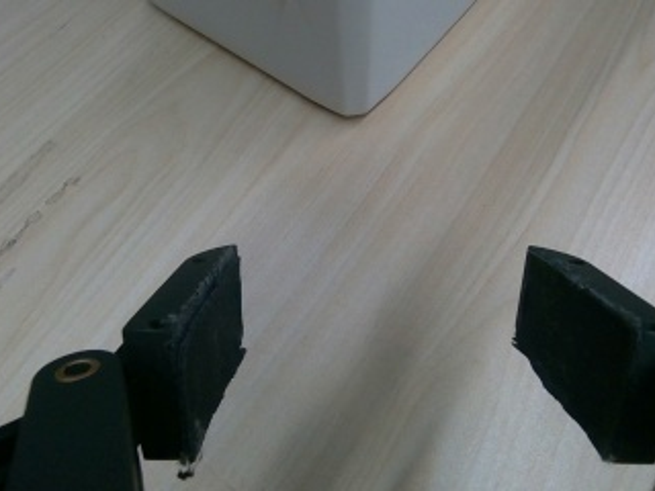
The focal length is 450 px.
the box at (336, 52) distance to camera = 170 millimeters
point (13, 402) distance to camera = 175 millimeters
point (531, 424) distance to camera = 160 millimeters
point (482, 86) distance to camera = 215 millimeters
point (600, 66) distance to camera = 216 millimeters
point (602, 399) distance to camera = 75 millimeters
